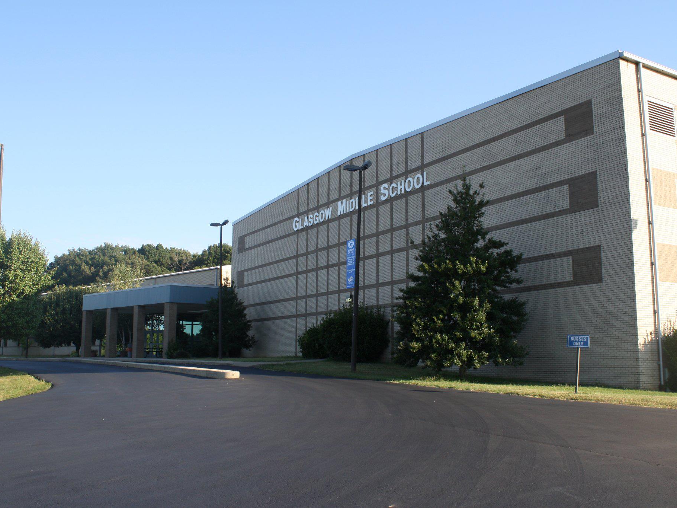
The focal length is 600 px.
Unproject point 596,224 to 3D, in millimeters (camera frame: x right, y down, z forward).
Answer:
(9770, -1127, 22789)

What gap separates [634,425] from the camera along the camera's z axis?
35.5 feet

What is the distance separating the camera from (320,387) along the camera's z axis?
1913 cm

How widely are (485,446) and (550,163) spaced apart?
18.8m

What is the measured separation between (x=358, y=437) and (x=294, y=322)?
111ft

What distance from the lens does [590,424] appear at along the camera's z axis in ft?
36.0

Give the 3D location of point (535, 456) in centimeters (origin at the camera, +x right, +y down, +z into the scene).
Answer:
(259, 266, 791)

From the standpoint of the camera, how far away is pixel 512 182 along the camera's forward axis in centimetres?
2669

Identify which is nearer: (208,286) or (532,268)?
(532,268)

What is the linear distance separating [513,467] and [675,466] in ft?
6.73

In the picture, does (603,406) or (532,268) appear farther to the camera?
(532,268)

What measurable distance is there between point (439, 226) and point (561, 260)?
16.5 ft

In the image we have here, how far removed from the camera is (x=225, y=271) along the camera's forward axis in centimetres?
6106

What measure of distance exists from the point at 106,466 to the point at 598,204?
20.4 metres

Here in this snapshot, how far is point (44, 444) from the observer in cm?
932

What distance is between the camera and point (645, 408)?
14.2 m

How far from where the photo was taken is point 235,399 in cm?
1573

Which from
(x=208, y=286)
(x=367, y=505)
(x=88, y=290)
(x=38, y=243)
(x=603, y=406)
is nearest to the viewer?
(x=367, y=505)

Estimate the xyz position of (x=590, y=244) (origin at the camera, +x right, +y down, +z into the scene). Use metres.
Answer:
(9.61, -0.37, 22.95)

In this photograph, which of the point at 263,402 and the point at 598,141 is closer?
the point at 263,402

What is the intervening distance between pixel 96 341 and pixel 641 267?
226 feet

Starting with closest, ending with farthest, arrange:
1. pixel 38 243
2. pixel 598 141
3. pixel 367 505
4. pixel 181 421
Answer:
pixel 367 505 < pixel 181 421 < pixel 598 141 < pixel 38 243

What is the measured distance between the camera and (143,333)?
173 feet
